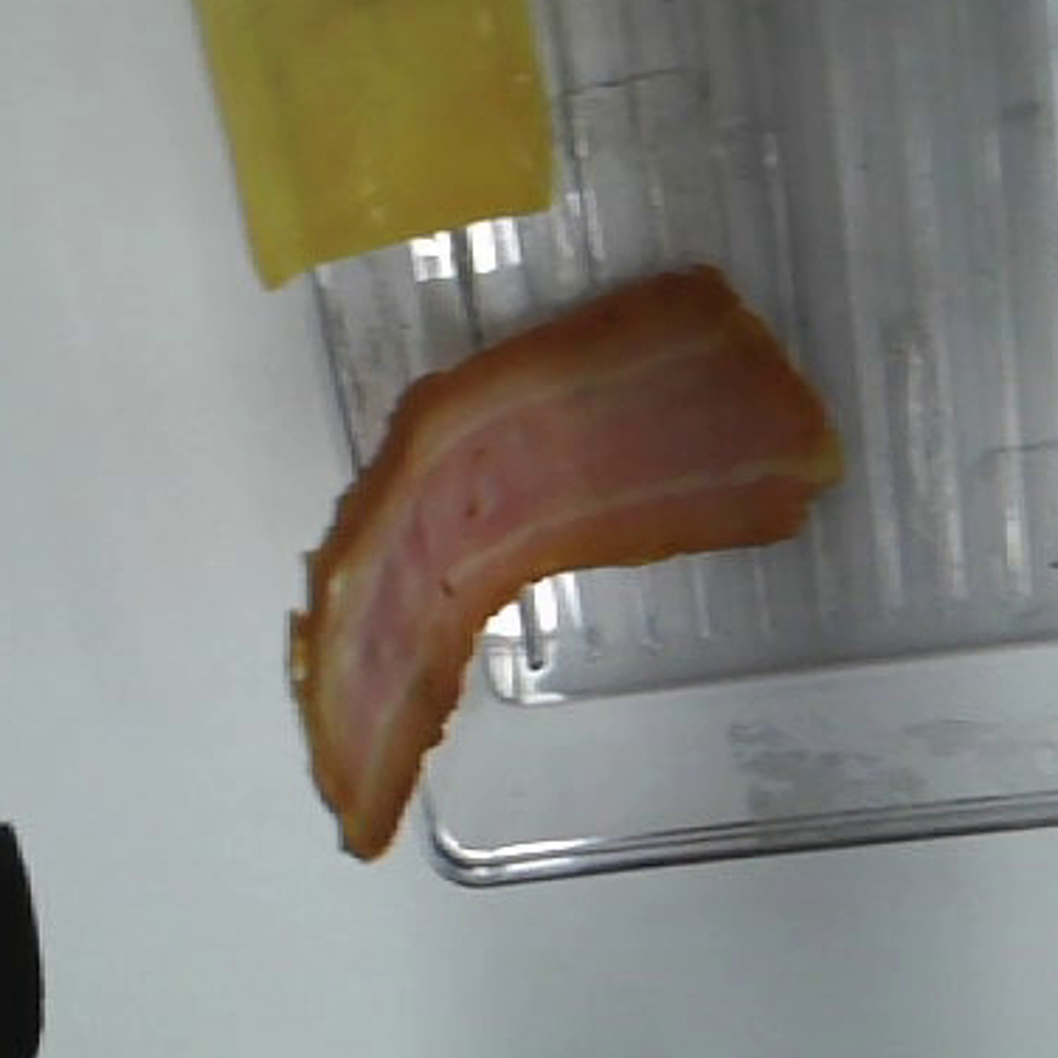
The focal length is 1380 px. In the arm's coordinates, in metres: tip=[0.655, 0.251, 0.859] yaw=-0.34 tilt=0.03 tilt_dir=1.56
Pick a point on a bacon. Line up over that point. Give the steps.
Bacon: pixel (642, 429)
Where the gripper would land: (586, 492)
Error right in the picture: about 0.009 m
Error up in the picture: about 0.012 m
Picture right, in the arm's axes = (cos(yaw), sin(yaw)) = (cos(-0.34), sin(-0.34)) = (0.943, -0.333)
Picture up, in the arm's axes = (-sin(yaw), cos(yaw)) = (0.333, 0.943)
Move = error right * picture right + error up * picture up = 0.009 * (0.943, -0.333) + 0.012 * (0.333, 0.943) = (0.012, 0.008) m
New position = tip + move = (0.655, 0.251) + (0.012, 0.008) = (0.667, 0.259) m
Length of the move = sqrt(0.012^2 + 0.008^2) = 0.014 m
Lined up already (within 0.02 m)? 0.014 < 0.02, so yes
